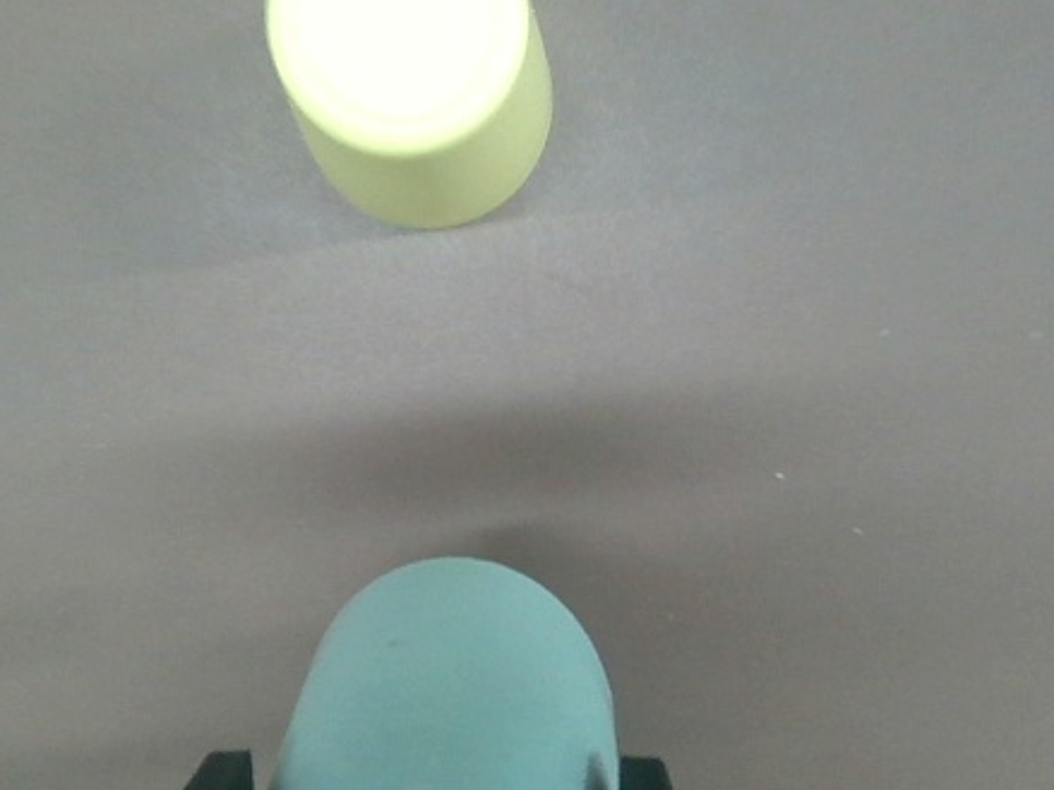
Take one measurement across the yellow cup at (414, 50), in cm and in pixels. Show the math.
Physical size ≈ 5.6 cm
Edge pixels: (292, 103), (530, 2)
Size in the image = √((530 - 292)² + (103 - 2)²) = 259 px
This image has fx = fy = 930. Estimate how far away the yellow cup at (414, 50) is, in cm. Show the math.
Depth = focal length × physical size / size in the image = 930 × 5.6 / 259 = 20.1 cm
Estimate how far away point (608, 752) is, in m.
0.17
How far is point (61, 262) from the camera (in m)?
0.28
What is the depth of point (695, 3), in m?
0.27
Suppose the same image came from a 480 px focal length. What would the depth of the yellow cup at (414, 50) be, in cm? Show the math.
Depth = focal length × physical size / size in the image = 480 × 5.6 / 259 = 10.4 cm
